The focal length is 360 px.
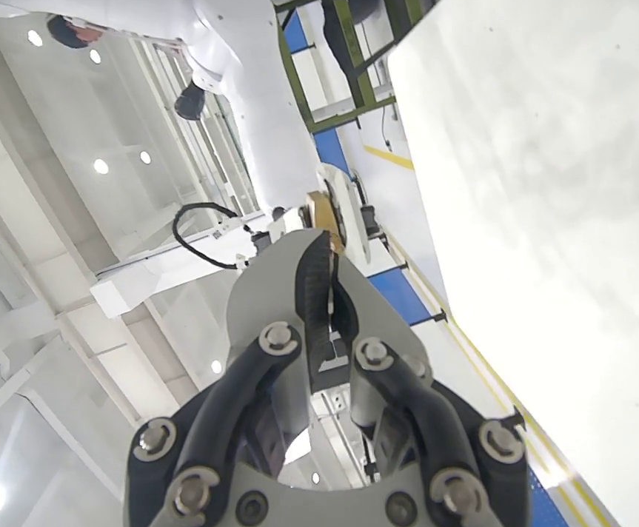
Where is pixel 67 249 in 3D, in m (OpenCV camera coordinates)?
(-2.394, -0.131, 3.398)

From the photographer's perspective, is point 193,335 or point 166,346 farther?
point 193,335

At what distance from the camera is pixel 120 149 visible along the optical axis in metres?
4.665

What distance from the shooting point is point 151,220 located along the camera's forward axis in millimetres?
4986

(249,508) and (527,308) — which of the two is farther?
(527,308)

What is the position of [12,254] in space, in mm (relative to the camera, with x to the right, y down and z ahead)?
(-2759, -77, 3178)

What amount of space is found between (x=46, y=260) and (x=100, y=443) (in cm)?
185.5

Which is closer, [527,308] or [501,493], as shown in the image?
[501,493]

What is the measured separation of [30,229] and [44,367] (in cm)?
126.1

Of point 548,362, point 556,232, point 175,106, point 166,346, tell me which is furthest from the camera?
point 166,346

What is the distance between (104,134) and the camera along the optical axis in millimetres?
4455

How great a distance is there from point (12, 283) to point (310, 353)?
13.436ft

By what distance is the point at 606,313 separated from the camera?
0.284 m

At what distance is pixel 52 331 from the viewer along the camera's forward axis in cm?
336.1

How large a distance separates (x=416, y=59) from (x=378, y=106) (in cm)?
134.4

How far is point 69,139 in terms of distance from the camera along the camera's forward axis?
13.116 feet

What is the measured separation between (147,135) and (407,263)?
4.083 metres

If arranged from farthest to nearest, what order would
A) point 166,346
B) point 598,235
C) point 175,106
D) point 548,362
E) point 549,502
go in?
point 166,346 > point 175,106 > point 549,502 > point 548,362 > point 598,235

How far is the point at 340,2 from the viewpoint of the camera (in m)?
1.542

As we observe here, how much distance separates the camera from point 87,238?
399.0 centimetres

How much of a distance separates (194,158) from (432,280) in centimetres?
405.3

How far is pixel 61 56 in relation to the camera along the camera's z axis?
401.4cm

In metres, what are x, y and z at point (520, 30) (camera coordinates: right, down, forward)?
(0.164, -0.190, 0.270)
